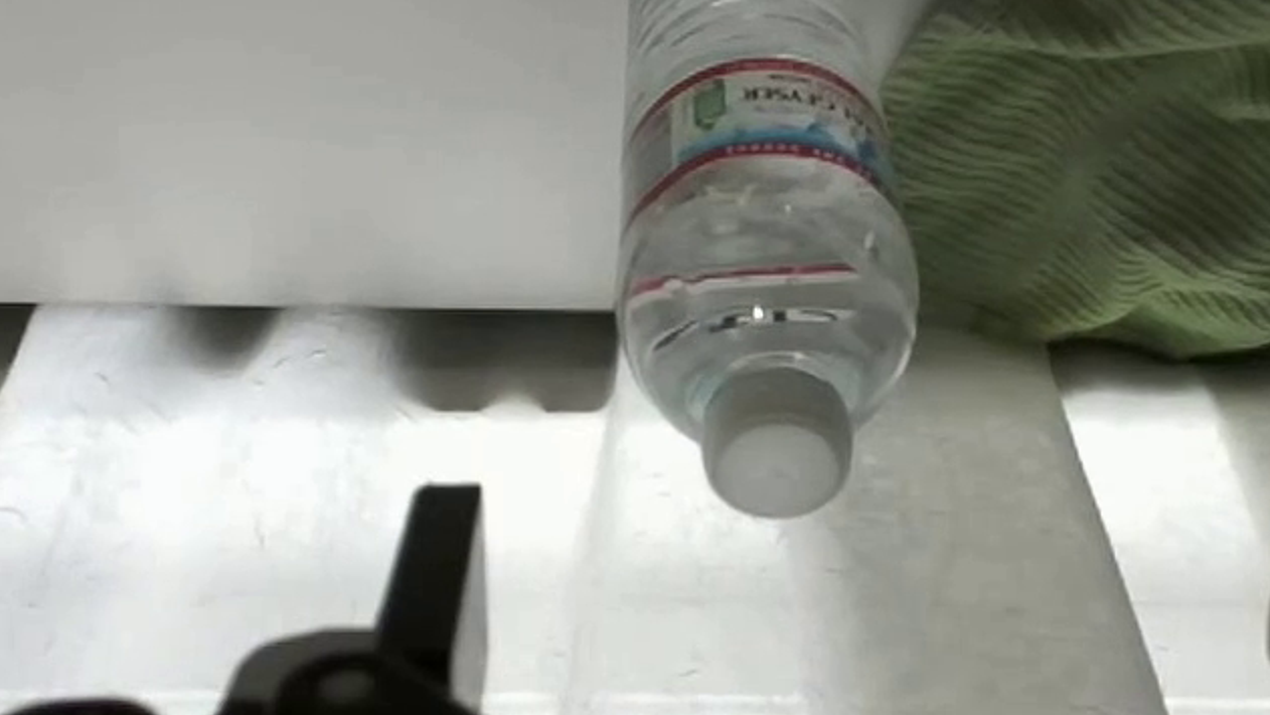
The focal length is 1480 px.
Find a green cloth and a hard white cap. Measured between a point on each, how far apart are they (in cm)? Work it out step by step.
Green cloth: pixel (1256, 89), depth ≈ 39.7 cm
Hard white cap: pixel (773, 442), depth ≈ 26.4 cm
Offset across the image ≈ 16.9 cm
Depth offset = 39.7 - 26.4 = 13.3 cm
Straight-line distance = sqrt(offset across the image^2 + depth offset^2) = sqrt(16.9^2 + 13.3^2) = 21.5 cm
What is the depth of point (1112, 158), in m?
0.422
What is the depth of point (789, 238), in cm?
27.9
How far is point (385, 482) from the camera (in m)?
0.452
